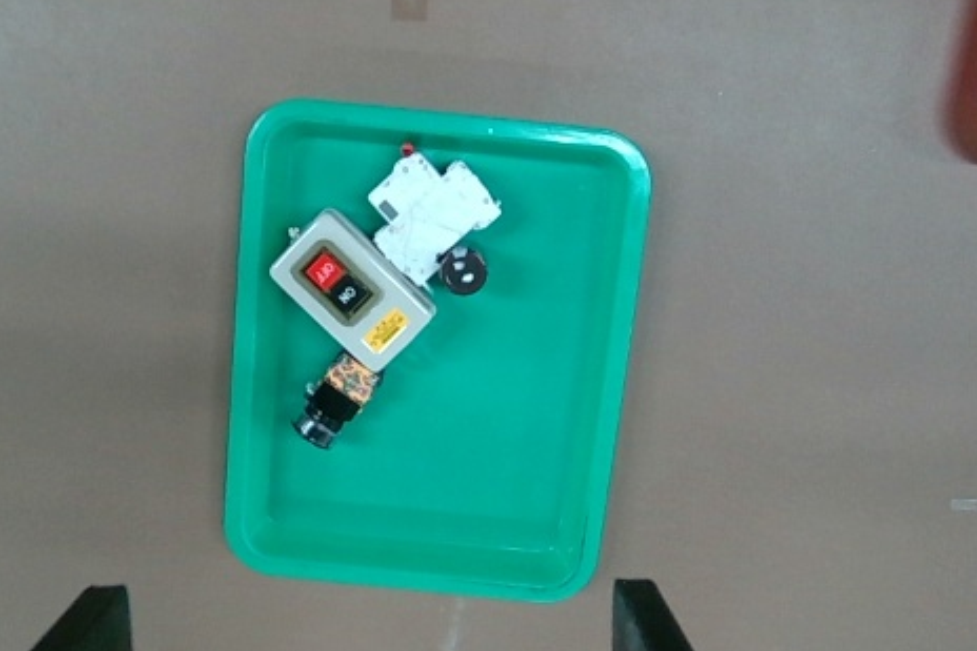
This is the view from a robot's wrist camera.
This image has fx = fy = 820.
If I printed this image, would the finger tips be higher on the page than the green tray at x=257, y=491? no
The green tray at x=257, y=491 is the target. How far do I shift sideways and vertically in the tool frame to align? left: 111 mm; down: 118 mm
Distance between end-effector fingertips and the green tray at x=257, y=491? 439 mm
